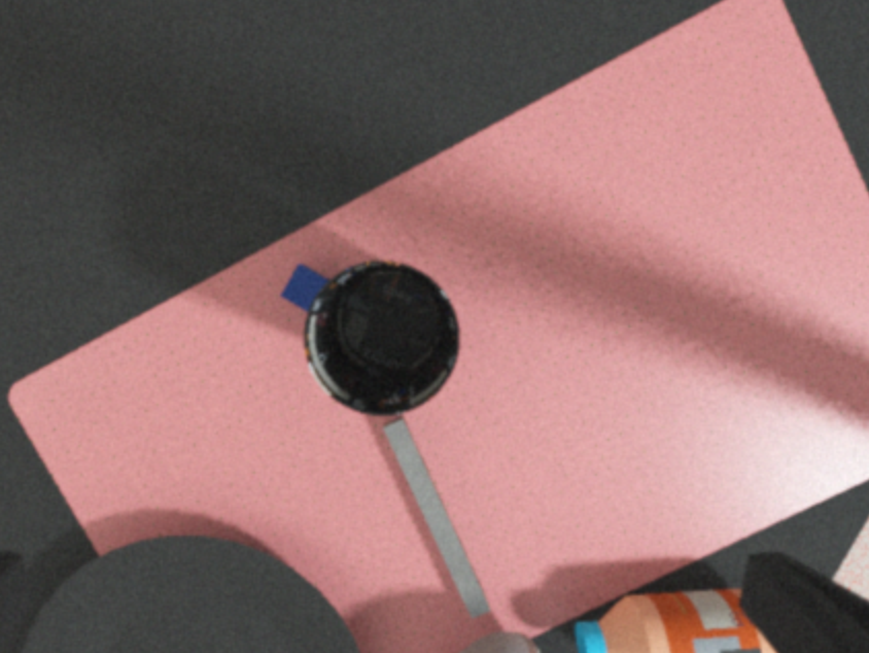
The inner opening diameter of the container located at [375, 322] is 3.0 inches.
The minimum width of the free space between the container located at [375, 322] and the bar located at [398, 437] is 1.4 inches.
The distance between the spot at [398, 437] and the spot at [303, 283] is 5.0 inches.
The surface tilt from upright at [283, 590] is 66°.
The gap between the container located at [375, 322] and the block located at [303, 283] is 0.5 inches.
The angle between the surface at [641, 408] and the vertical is 90°.
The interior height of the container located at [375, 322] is 4.9 inches.
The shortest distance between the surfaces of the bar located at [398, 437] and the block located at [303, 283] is 3.7 inches.
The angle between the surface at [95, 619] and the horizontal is 21°.
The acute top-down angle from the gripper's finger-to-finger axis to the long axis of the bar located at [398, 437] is 65°.
